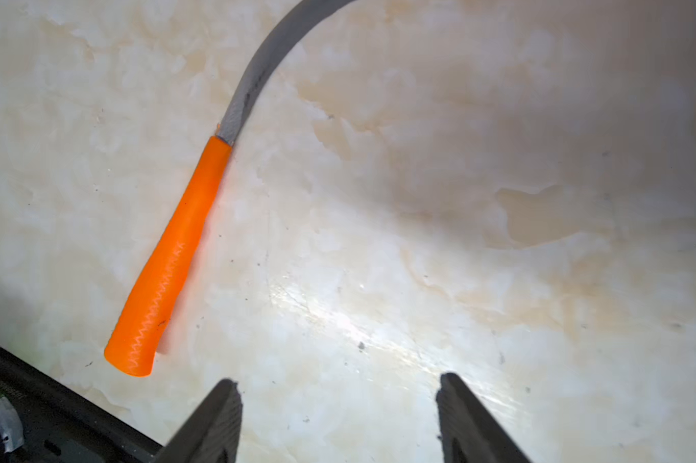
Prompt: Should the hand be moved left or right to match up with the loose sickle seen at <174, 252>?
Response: Left.

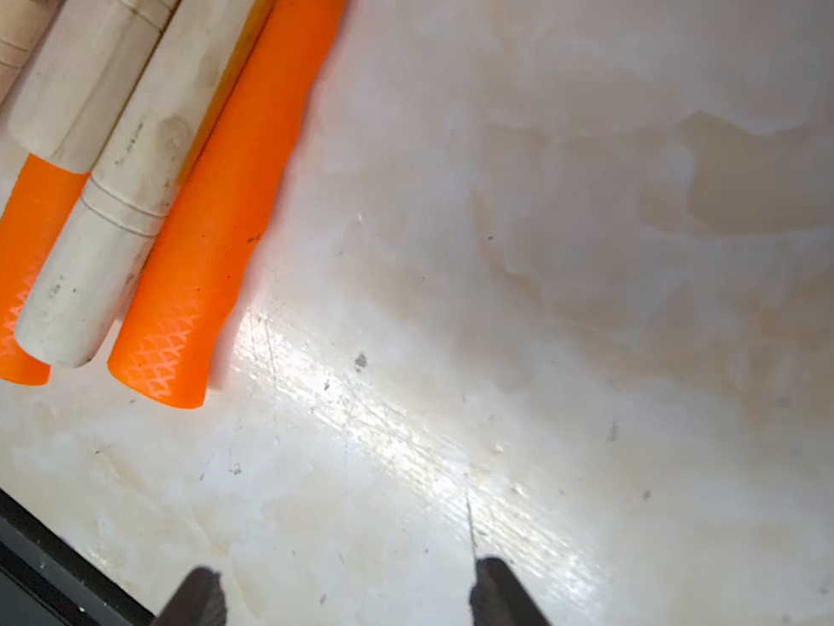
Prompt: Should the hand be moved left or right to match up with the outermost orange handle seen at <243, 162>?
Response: Left.

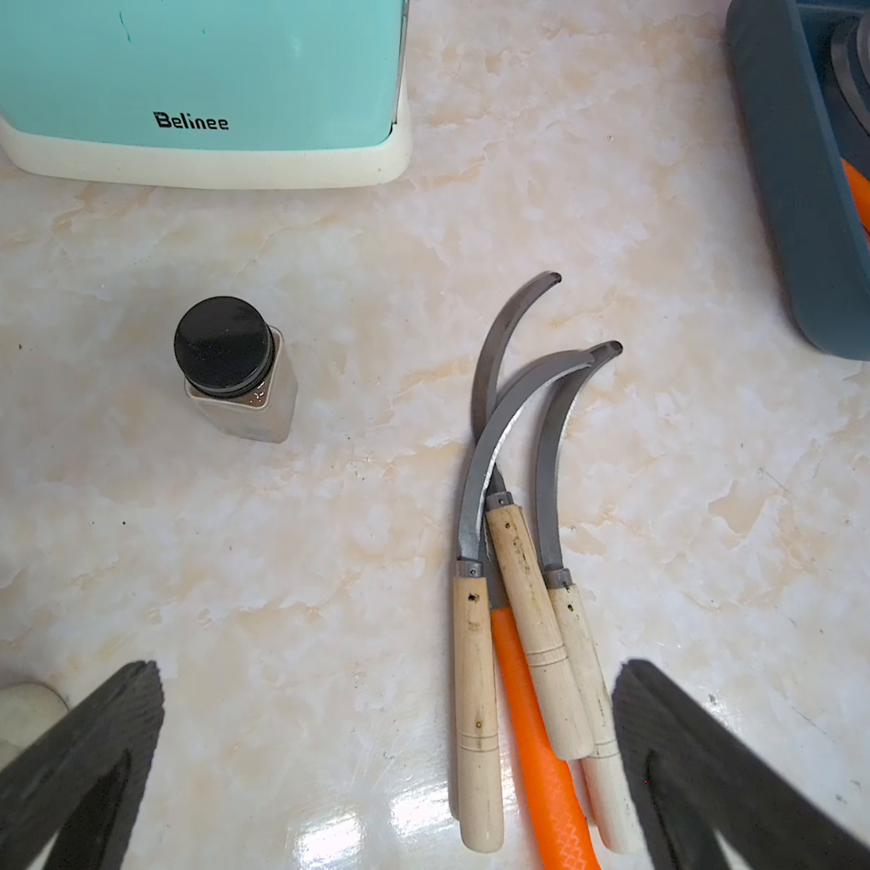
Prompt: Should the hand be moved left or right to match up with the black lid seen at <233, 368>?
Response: Left.

